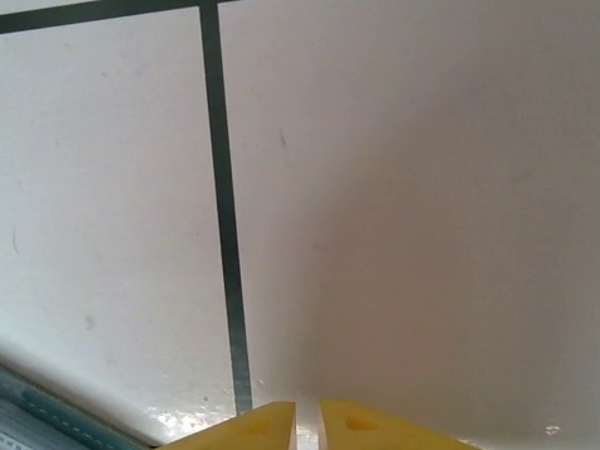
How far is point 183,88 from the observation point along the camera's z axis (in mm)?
104

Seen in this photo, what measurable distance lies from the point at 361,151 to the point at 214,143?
3.0 centimetres

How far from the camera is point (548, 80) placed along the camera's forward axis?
92 mm

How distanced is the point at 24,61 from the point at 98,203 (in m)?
0.035

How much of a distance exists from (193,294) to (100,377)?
32 millimetres

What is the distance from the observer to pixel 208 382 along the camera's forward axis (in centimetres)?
11.1

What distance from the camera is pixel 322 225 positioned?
0.335 feet

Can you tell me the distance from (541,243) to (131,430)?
0.100 m

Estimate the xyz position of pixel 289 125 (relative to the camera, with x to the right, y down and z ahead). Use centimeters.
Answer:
(-0.2, -2.0, 10.1)

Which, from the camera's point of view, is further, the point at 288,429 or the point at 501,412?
the point at 501,412

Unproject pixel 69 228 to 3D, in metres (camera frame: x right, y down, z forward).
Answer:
(-0.052, 0.001, 0.112)

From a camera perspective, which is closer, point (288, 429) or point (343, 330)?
point (288, 429)

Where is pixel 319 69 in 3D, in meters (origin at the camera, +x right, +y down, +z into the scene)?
(0.004, -0.030, 0.099)

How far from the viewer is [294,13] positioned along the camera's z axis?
0.098 m

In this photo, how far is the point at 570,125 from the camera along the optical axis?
9.2cm

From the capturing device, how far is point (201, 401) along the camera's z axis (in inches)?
4.40

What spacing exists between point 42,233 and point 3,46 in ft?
0.138

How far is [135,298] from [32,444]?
0.047m

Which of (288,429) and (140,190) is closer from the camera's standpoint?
(288,429)

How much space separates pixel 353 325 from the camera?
10.4cm

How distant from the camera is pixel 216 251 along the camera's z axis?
0.350 ft
